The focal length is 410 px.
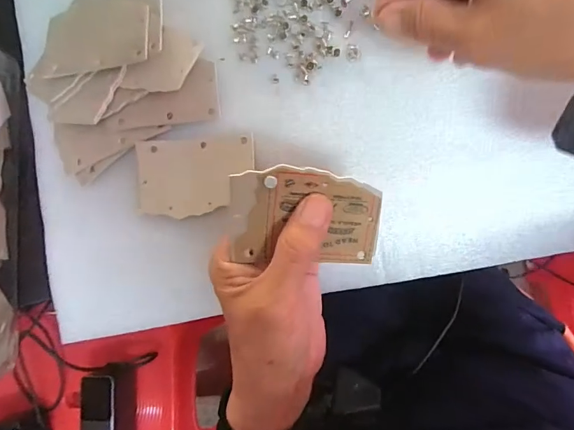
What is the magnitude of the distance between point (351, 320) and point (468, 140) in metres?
0.20

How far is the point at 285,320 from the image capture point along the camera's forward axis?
0.21 meters

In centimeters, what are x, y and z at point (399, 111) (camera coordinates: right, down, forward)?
(7.6, -7.0, 27.4)

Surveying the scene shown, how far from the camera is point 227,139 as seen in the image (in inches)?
11.43

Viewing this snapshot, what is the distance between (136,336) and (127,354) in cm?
2.8

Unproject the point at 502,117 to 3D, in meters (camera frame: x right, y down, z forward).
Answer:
(0.140, -0.064, 0.259)

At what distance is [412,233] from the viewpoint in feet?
0.89

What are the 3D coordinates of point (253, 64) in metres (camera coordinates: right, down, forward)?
(-0.023, -0.108, 0.294)

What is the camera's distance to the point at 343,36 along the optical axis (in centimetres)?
28.3

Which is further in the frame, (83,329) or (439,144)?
(83,329)

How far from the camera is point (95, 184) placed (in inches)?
12.14

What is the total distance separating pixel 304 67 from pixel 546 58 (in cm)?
15.8

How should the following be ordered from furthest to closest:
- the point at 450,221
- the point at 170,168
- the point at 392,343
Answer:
1. the point at 392,343
2. the point at 170,168
3. the point at 450,221

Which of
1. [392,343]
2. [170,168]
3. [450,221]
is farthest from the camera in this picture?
[392,343]

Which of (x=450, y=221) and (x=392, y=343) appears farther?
(x=392, y=343)

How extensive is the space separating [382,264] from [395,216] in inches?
1.35

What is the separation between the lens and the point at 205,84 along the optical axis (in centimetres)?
29.8

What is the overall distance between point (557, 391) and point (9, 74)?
1.707 feet

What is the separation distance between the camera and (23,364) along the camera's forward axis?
1.948 feet

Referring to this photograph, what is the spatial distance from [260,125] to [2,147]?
0.21 meters

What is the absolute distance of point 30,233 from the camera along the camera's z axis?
0.33 meters

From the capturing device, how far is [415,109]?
0.889 ft
